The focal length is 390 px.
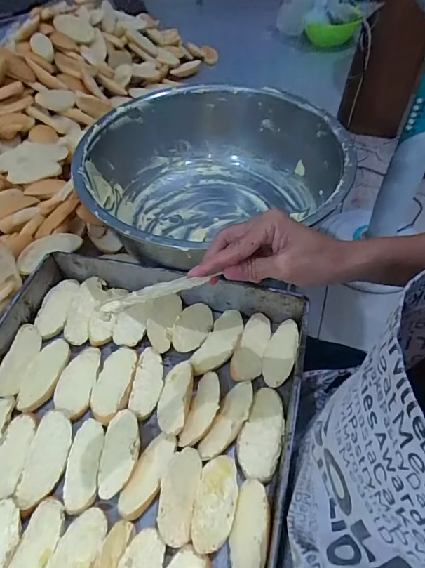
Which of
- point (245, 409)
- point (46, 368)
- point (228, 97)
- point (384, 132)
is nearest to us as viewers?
point (245, 409)

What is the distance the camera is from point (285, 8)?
114.1cm

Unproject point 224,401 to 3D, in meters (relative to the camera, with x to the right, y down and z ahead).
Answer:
(0.014, 0.135, 0.451)

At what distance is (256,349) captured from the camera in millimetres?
492

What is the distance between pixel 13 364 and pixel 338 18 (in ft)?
4.349

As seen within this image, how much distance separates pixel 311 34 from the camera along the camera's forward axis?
112.8cm

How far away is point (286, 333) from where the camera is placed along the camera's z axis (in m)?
0.500

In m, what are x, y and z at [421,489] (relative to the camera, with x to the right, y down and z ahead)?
(0.078, 0.076, 0.146)

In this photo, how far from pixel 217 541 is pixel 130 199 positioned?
518 mm

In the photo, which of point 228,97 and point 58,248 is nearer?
point 58,248

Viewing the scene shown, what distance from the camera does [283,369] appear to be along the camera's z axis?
466mm

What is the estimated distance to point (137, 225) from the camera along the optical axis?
66.1 centimetres

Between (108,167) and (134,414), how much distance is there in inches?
15.51

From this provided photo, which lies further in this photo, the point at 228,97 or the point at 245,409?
the point at 228,97

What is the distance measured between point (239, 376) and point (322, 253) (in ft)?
0.668

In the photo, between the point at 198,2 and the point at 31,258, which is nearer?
the point at 31,258

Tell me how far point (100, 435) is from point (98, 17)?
0.935 m

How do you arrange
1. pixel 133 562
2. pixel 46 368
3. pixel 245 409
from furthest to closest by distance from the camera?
pixel 46 368 → pixel 245 409 → pixel 133 562

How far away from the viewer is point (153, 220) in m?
0.670

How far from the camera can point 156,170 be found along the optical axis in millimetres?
720

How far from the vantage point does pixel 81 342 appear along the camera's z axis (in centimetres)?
50.7

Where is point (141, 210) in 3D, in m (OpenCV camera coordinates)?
(-0.124, -0.127, 0.679)

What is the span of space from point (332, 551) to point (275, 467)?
0.580ft
